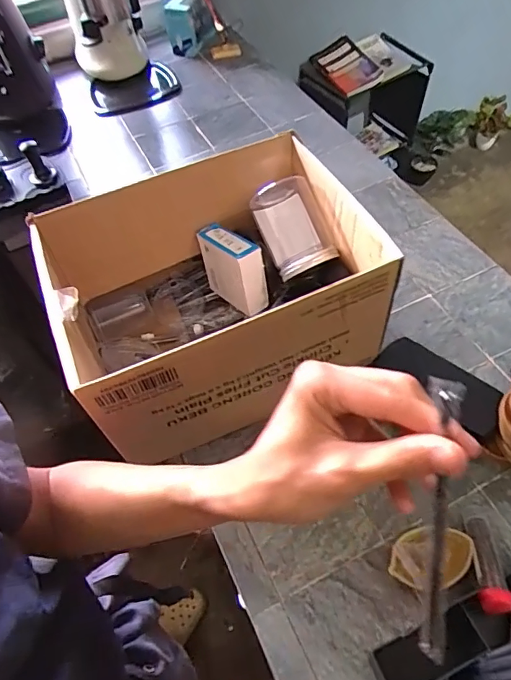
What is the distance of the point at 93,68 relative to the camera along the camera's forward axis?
55.14 inches

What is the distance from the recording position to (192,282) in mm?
872

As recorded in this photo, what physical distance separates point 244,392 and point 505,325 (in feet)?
1.535

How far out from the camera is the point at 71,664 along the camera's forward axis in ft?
1.261

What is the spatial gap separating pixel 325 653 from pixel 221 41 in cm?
154.5

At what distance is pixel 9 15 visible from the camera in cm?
117.8

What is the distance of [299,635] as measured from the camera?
58.5 cm

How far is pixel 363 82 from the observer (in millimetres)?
1810

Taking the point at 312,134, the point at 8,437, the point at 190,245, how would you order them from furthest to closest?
1. the point at 312,134
2. the point at 190,245
3. the point at 8,437

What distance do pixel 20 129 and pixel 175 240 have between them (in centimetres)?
78.9

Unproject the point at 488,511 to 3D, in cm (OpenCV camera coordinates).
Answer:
(30.3, 22.3, 64.5)

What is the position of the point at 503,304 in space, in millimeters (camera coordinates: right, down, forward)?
(425, -62, 850)

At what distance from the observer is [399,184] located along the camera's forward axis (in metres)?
1.059

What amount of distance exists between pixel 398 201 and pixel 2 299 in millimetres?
1218

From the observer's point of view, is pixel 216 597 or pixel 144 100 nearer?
pixel 144 100

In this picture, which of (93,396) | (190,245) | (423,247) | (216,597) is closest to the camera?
(93,396)

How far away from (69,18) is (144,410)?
1385 millimetres

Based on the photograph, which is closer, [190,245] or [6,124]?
[190,245]

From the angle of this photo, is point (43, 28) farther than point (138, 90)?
Yes

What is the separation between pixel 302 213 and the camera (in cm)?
79.6

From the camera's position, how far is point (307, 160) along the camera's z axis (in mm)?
689

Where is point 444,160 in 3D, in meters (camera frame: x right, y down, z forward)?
(0.981, -0.936, 2.562)

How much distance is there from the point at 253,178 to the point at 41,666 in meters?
0.653
